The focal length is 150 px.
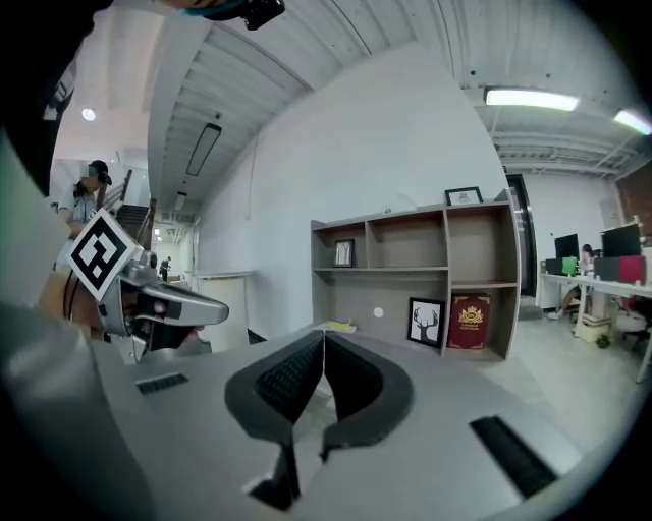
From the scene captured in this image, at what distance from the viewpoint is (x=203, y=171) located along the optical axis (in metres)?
2.264

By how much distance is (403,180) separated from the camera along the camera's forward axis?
25.96 inches

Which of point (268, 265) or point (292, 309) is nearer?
point (292, 309)

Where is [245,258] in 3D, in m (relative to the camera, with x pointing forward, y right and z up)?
(1.562, -0.890, -0.009)

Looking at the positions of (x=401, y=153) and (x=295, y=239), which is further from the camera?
(x=295, y=239)

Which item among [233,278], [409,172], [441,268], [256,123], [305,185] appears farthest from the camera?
[256,123]

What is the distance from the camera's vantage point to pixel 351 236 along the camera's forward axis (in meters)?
0.825

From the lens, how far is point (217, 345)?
864mm

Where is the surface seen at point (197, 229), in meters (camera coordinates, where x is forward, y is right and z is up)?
(3.524, -3.622, 0.803)

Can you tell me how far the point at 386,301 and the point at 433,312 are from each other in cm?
22.2

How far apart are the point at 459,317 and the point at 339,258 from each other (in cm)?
62.5

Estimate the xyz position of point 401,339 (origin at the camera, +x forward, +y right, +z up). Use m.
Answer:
(0.638, 0.356, -0.386)

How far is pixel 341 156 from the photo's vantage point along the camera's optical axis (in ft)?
2.850

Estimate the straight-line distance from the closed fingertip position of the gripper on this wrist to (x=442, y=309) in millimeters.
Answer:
633

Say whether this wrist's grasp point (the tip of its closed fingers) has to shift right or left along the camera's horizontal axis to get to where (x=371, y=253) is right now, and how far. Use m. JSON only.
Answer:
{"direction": "right", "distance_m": 0.200}

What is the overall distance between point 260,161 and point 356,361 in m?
1.979

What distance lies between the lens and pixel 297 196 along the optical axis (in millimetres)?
1088

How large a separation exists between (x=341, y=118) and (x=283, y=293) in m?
1.375

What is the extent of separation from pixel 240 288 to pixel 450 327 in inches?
47.59

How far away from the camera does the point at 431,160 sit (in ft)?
1.886

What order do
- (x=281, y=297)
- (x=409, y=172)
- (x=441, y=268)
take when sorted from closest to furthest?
(x=441, y=268) < (x=409, y=172) < (x=281, y=297)

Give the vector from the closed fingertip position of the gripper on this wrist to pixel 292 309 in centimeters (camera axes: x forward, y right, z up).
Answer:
(98.8, -24.4, -33.1)

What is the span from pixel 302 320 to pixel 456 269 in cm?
96.2

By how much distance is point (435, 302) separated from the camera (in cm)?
53.8

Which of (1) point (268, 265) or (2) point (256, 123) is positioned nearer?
(1) point (268, 265)

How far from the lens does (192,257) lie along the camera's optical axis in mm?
3632

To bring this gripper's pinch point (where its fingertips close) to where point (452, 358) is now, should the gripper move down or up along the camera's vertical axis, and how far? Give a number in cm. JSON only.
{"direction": "down", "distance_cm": 31.7}
